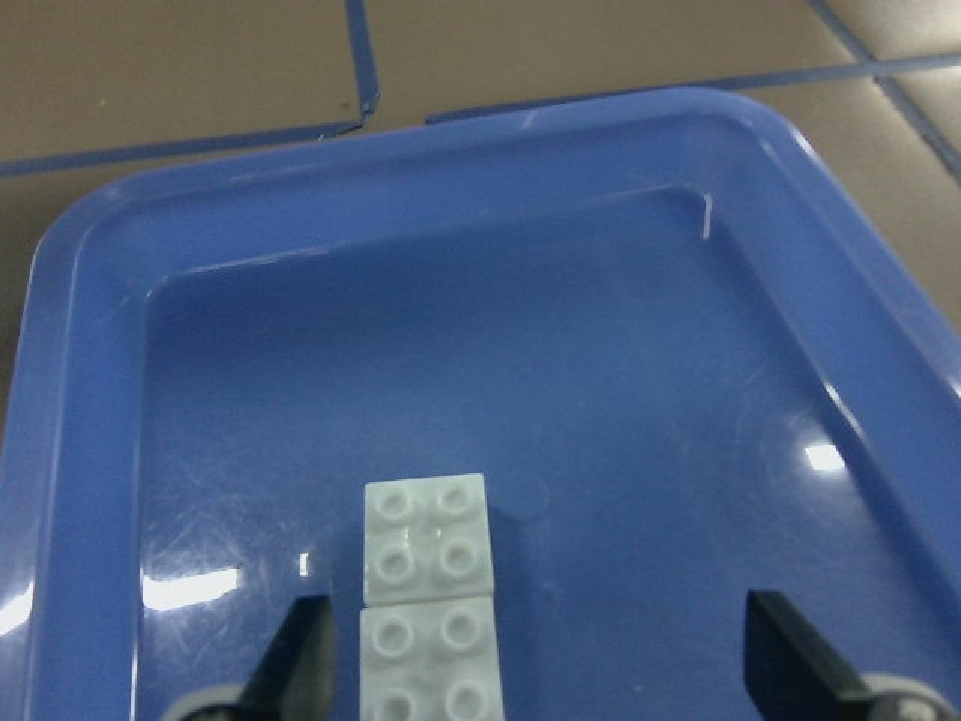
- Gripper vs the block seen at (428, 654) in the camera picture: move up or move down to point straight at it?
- down
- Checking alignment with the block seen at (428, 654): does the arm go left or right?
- left
